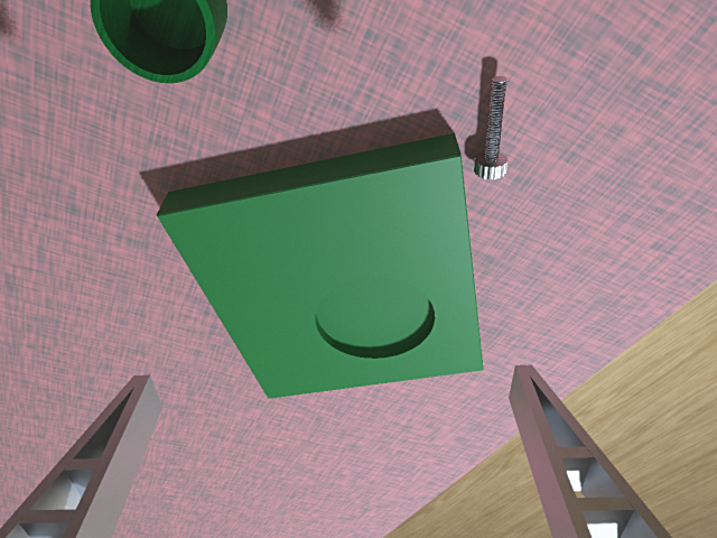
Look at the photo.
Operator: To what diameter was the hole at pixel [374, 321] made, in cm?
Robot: 5.4 centimetres
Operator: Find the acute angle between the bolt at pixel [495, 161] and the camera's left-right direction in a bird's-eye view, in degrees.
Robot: 85°
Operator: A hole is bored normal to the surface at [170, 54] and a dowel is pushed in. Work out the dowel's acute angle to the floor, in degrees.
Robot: 4°
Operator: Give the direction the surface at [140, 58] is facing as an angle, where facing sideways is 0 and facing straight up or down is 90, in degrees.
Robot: 1°
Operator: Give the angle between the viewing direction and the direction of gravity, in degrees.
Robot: 42°
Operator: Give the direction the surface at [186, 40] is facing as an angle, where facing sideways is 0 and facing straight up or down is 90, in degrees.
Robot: 90°
